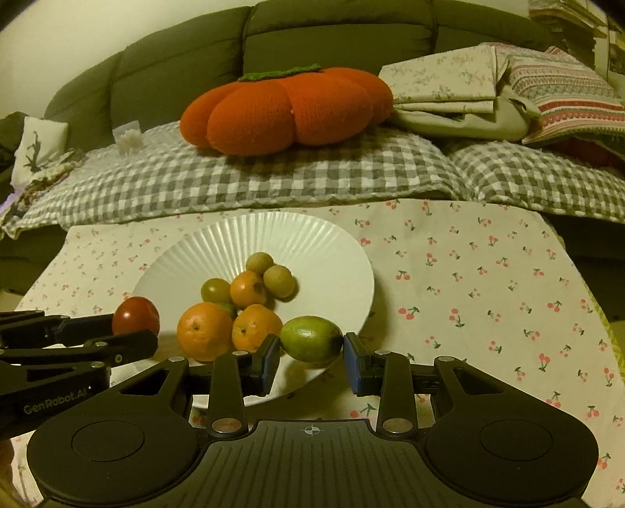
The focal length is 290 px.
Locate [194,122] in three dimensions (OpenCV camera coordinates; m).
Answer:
(-0.181, -0.226, 0.377)

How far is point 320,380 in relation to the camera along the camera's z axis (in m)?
0.20

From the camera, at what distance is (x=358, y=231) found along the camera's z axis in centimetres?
32.7

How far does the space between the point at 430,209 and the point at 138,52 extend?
1182 millimetres

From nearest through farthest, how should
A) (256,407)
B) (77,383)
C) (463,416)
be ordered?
(463,416), (77,383), (256,407)

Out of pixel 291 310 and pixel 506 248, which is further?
pixel 506 248

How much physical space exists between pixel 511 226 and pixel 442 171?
0.408ft

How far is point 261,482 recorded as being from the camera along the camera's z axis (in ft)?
0.13

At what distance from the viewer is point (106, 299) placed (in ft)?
0.94

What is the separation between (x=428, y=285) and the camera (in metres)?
0.26

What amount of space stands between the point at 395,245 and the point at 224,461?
0.29 metres

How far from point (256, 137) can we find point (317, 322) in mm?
301

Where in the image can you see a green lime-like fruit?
[311,338]

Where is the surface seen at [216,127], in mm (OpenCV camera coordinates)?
(-133, -196, 350)

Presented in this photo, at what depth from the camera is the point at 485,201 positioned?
32.3 cm

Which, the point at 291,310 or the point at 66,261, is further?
the point at 66,261

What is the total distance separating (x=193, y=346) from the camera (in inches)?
7.12

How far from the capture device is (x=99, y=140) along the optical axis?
850 mm
